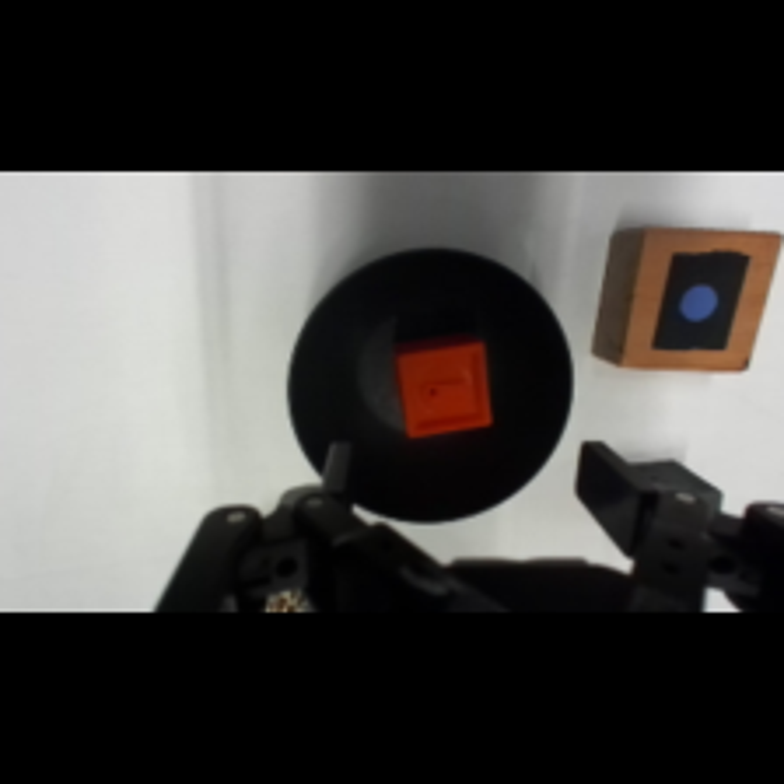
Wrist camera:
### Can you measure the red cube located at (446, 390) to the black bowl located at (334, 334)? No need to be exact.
That's roughly 3 in.

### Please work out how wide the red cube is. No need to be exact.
2 in

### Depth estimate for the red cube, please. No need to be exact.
Roughly 11 in from the viewpoint.

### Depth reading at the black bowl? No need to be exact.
11 in.

